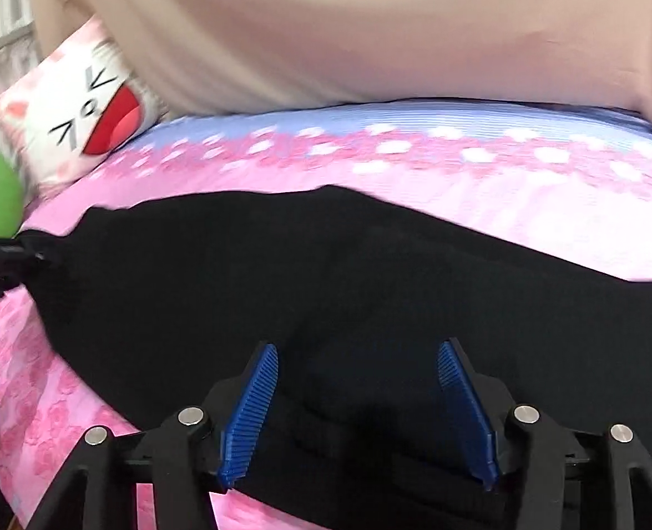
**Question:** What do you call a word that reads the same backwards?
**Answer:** A palindrome

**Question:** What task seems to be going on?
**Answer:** The gripper seems to be handling or folding a black cloth item on a bed.

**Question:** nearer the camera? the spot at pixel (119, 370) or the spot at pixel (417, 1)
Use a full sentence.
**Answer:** For the spot at pixel (119, 370) versus the spot at pixel (417, 1), closer to the camera is the spot at pixel (119, 370).

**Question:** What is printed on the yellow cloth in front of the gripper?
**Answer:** The cloth is black, with no visible print.

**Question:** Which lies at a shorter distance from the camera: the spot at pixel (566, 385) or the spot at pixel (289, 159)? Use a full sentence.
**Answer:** Of the spot at pixel (566, 385) and the spot at pixel (289, 159), nearest the camera position is the spot at pixel (566, 385).

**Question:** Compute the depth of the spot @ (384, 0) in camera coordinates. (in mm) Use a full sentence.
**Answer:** The range from the camera to the spot @ (384, 0) is 305 mm.

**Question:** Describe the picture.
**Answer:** A black gripper with blue pads is over a black cloth item on a pink patterned bedsheet, with a face-print pillow at the upper left.

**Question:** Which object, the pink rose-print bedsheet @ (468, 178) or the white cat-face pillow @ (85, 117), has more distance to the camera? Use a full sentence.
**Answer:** Of the pair the pink rose-print bedsheet @ (468, 178) and the white cat-face pillow @ (85, 117), the one farther out is the white cat-face pillow.

